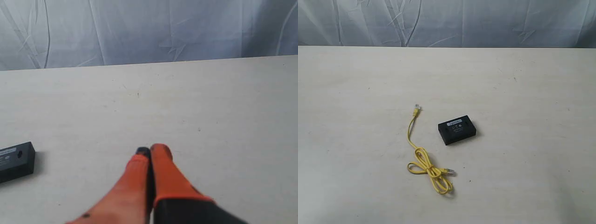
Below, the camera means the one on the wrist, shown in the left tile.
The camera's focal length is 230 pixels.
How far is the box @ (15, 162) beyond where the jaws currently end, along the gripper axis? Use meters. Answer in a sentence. The forward distance from the fingertips along the gripper's axis to the box @ (15, 162) is 0.197 meters.
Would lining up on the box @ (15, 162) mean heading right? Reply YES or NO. NO
